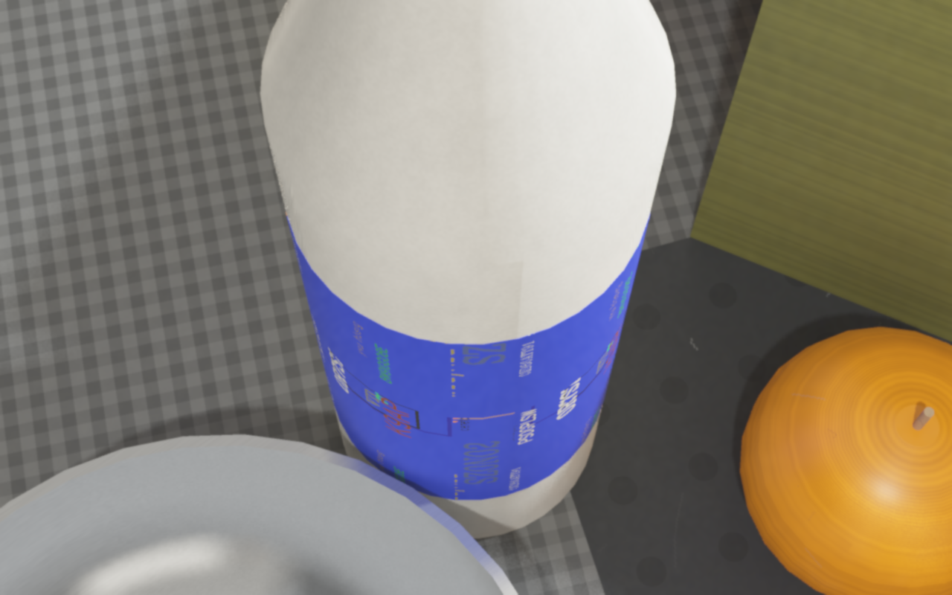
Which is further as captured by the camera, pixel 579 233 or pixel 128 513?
pixel 128 513

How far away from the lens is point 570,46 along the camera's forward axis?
0.233m

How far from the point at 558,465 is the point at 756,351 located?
0.092 metres

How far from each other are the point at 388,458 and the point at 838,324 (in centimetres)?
15.8

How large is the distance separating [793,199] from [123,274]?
0.670ft

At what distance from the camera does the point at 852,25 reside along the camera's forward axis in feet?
1.129

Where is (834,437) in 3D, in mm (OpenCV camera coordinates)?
(90, 35, 372)

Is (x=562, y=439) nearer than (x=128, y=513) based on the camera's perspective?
Yes

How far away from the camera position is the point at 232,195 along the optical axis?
0.472 meters

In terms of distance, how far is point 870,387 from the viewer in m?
0.375

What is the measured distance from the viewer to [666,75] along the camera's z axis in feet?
0.875

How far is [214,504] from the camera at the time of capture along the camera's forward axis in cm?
39.9

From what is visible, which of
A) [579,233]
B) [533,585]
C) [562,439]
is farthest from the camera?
[533,585]

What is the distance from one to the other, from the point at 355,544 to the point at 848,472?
13.0 cm

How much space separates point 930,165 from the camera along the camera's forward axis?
0.379 meters

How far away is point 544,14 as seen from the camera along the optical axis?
0.743ft

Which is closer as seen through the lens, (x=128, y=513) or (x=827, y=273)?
(x=128, y=513)

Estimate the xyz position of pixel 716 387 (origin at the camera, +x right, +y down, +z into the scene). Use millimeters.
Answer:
(72, 27, 446)

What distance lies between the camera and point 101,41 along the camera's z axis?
0.495 m

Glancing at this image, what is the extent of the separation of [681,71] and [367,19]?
0.276 meters

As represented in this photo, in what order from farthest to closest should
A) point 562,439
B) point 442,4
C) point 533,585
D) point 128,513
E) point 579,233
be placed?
1. point 533,585
2. point 128,513
3. point 562,439
4. point 579,233
5. point 442,4

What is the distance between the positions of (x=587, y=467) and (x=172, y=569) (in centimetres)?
12.2

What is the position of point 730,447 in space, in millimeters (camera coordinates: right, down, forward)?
(75, 44, 439)
